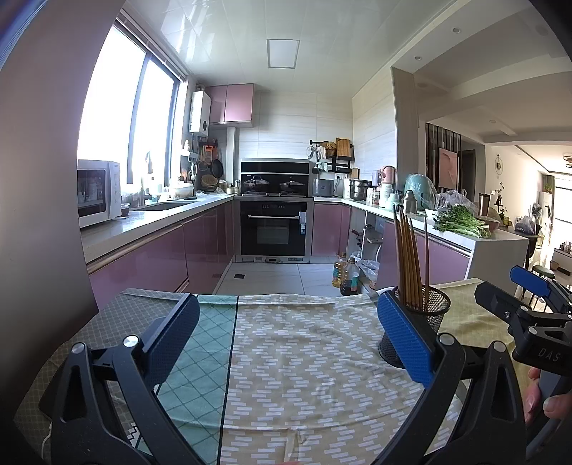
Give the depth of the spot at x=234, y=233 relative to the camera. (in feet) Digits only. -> 8.2
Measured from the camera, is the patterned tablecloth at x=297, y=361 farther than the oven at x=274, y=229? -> No.
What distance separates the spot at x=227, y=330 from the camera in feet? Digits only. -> 1.0
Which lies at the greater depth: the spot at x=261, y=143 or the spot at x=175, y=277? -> spot at x=261, y=143
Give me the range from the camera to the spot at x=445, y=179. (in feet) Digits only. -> 10.0
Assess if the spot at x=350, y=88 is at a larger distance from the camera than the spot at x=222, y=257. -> Yes.
